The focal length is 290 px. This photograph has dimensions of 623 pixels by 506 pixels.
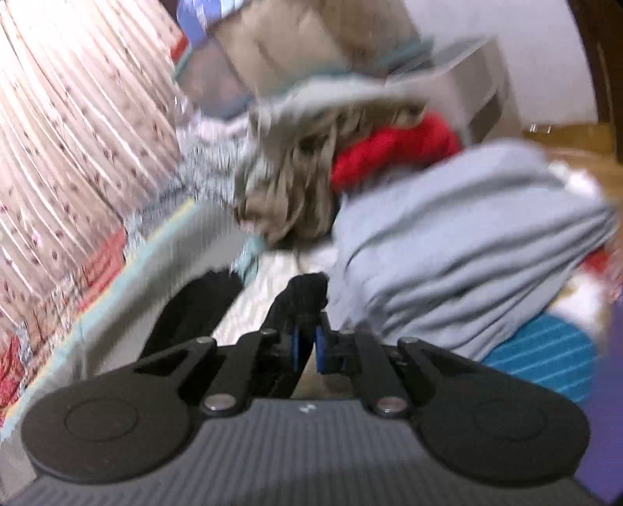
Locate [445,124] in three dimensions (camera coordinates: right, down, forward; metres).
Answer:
(0.190, -0.170, 0.334)

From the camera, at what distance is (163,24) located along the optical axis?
994mm

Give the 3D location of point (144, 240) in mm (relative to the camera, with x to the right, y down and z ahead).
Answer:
(-435, -26, 702)

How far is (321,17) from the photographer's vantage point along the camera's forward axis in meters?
0.419

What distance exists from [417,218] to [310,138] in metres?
0.150

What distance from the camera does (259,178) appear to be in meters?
0.362

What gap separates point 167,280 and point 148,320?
0.101 metres

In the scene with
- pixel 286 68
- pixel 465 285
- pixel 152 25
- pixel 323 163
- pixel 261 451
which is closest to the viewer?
pixel 261 451

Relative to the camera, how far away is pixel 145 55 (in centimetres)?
100.4

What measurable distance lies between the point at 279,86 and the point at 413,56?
34.4 cm

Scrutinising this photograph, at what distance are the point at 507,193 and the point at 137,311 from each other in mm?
687

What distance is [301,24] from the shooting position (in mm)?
439

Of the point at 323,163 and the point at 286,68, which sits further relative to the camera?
the point at 286,68

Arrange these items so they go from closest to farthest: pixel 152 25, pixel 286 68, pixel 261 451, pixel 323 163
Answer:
pixel 261 451 → pixel 323 163 → pixel 286 68 → pixel 152 25

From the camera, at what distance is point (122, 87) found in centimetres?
100.0

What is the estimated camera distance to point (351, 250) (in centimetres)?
23.5

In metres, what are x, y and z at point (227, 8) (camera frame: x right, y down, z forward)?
(-0.178, -0.553, 0.474)

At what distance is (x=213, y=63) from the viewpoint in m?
0.775

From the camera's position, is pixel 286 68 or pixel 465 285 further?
pixel 286 68

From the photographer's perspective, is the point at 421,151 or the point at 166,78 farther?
the point at 166,78

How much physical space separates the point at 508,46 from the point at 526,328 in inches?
30.31

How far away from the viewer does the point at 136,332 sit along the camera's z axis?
52.2 centimetres

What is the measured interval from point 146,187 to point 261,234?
1089mm
